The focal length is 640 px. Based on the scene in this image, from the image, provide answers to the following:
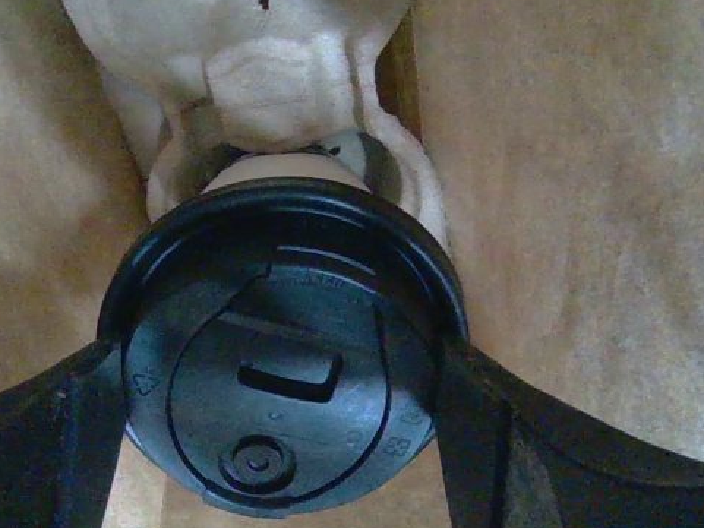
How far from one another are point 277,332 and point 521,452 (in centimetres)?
5.4

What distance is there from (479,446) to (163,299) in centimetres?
6.5

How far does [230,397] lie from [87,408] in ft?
0.10

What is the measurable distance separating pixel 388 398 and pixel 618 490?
7.6 centimetres

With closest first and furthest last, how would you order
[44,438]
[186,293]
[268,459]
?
[44,438] → [186,293] → [268,459]

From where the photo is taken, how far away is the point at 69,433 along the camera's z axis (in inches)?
4.17

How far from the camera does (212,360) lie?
5.08 inches

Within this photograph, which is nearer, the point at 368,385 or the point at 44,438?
the point at 44,438

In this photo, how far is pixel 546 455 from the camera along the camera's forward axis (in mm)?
81

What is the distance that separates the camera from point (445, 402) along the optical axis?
13.5cm

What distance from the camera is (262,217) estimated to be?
126mm

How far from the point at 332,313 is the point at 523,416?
4.2cm

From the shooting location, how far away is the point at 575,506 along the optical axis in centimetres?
7.2

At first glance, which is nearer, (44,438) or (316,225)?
(44,438)

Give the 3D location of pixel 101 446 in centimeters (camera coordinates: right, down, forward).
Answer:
(-5.0, 3.7, 12.3)

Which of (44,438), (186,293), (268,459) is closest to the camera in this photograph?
(44,438)

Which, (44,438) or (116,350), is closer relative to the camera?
(44,438)

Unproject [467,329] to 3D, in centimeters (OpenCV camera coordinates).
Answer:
(2.5, 1.5, 14.2)

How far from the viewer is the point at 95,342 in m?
0.13

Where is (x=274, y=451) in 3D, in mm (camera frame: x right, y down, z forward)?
(-18, 43, 145)

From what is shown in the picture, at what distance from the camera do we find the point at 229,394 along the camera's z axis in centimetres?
13.4

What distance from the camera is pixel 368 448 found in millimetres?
145
